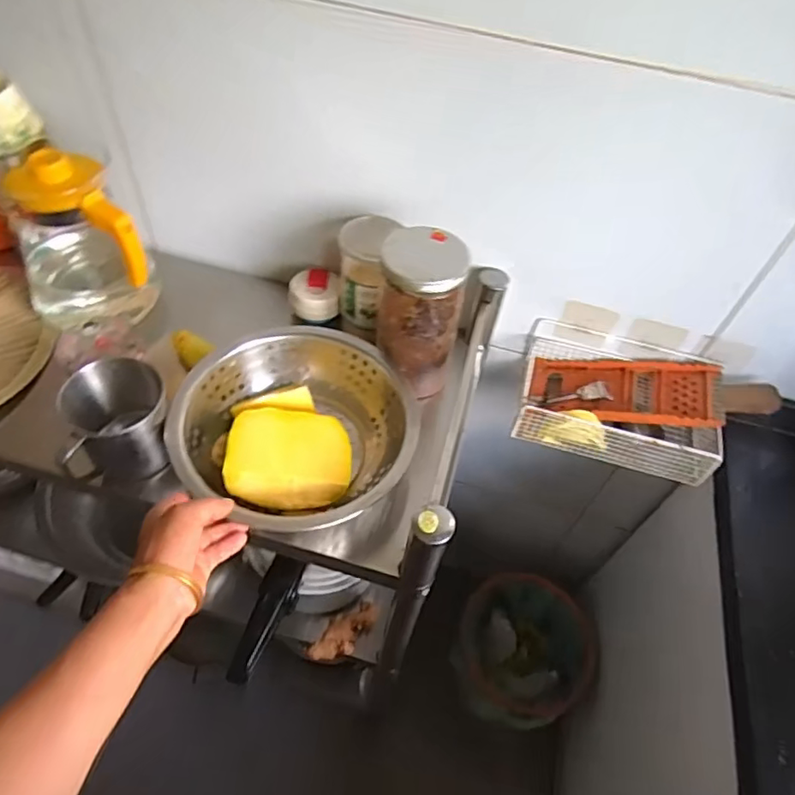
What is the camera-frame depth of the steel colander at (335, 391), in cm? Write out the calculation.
Edge pixels: (164, 429), (420, 429)
Real size across the line of sight ≈ 29.9 cm
Size in pixels = 420 - 164 = 256 px
Focal length ≈ 580 px
Distance from the camera = focal length * real size / size in pixels = 580 * 29.9 / 256 = 67.7 cm
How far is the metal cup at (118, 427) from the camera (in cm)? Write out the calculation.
Edge pixels: (117, 356), (117, 481)
Real size across the line of sight ≈ 13.5 cm
Size in pixels = 481 - 356 = 125 px
Distance from the camera = focal length * real size / size in pixels = 580 * 13.5 / 125 = 62.6 cm
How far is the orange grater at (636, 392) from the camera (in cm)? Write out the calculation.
Edge pixels: (527, 388), (716, 395)
Real size across the line of sight ≈ 25.5 cm
Size in pixels = sqrt((716 - 527)^2 + (395 - 388)^2) = 189 px
Distance from the camera = focal length * real size / size in pixels = 580 * 25.5 / 189 = 78.3 cm
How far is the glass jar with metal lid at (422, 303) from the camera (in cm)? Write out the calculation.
Edge pixels: (447, 232), (415, 396)
Real size across the line of sight ≈ 20.0 cm
Size in pixels = sqrt((447 - 415)^2 + (396 - 232)^2) = 167 px
Distance from the camera = focal length * real size / size in pixels = 580 * 20.0 / 167 = 69.5 cm
